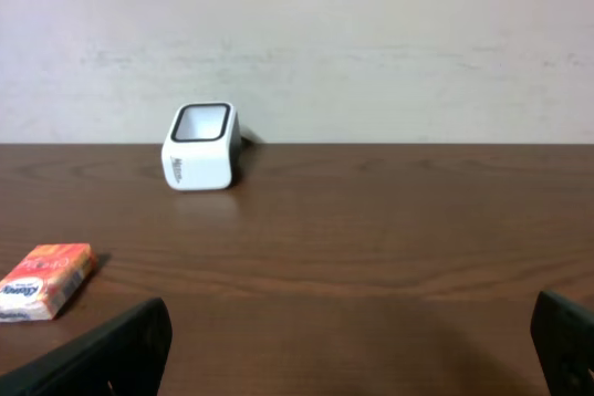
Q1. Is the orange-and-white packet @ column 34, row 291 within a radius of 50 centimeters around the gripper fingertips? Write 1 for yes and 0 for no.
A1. 1

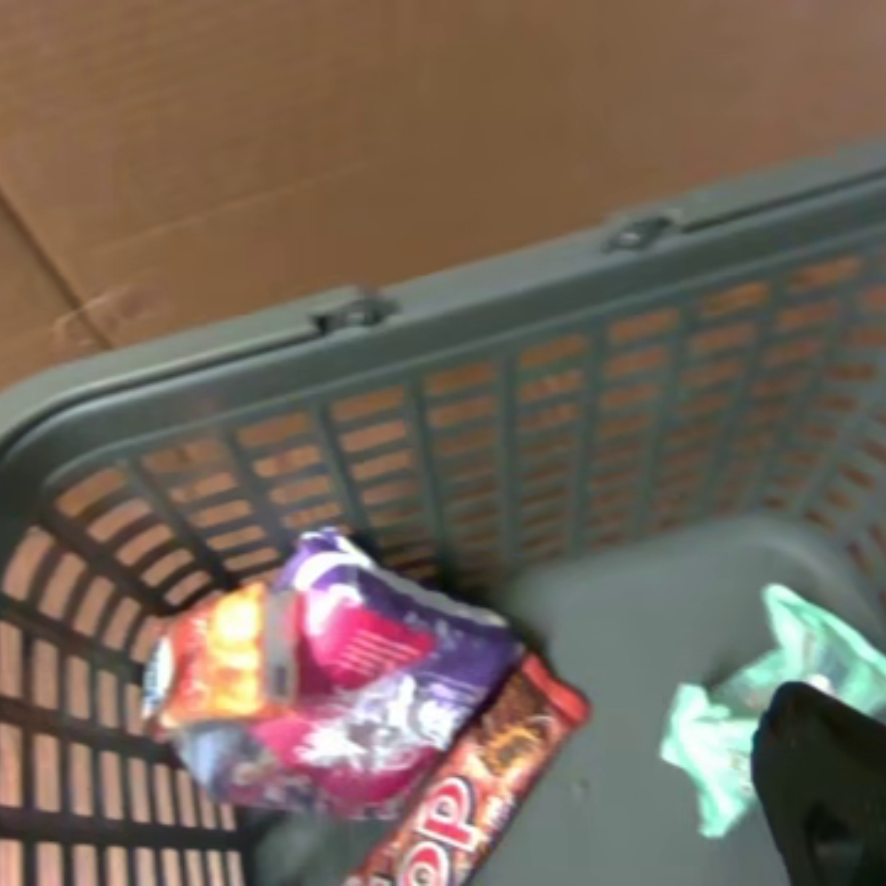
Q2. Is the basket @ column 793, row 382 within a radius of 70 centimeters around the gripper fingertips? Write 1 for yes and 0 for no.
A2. 1

